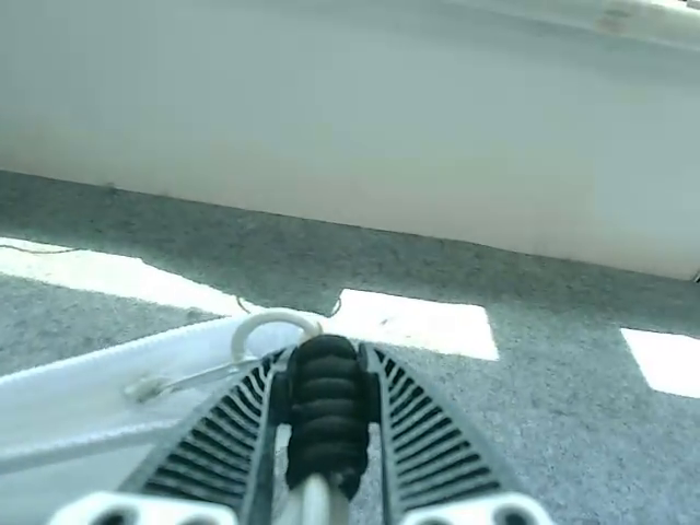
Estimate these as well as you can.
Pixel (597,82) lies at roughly 0.46 m from the camera.
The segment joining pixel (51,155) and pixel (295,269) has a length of 0.28 m.
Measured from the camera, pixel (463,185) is 0.53 m away.
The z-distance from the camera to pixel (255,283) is 0.45 m.
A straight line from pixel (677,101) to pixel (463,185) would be 0.21 m long.
